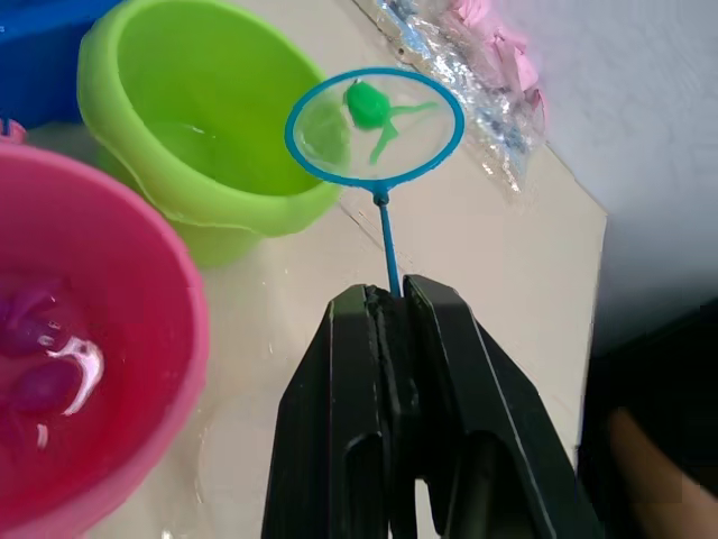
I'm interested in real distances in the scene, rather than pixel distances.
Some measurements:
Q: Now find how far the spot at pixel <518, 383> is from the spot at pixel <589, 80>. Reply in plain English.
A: Just about 0.636 m.
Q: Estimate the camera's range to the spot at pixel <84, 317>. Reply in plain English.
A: About 0.181 m.
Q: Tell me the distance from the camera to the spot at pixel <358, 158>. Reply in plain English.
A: 0.184 m, roughly.
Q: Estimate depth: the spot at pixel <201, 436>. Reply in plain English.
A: I'd estimate 0.203 m.
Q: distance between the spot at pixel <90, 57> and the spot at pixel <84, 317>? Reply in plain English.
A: Roughly 0.101 m.
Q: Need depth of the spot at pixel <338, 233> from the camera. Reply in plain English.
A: About 0.310 m.
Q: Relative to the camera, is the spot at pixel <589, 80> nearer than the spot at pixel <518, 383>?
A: no
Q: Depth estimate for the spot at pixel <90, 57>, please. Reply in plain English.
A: Close to 0.157 m.
